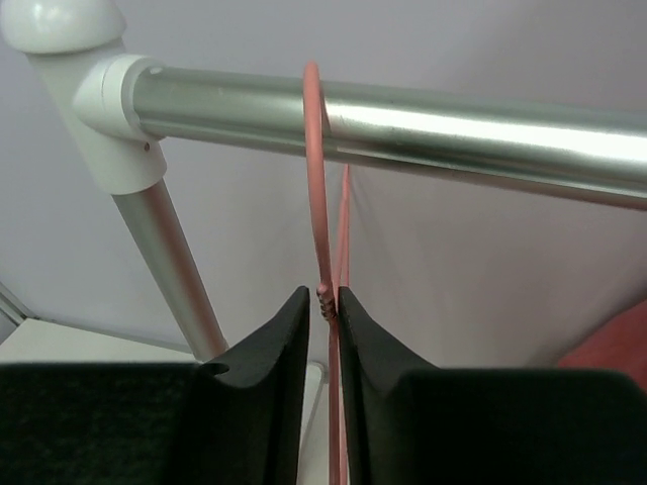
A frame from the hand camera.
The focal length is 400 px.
measured fingertip distance to the pink garment @ [617, 348] ... 36.6 centimetres
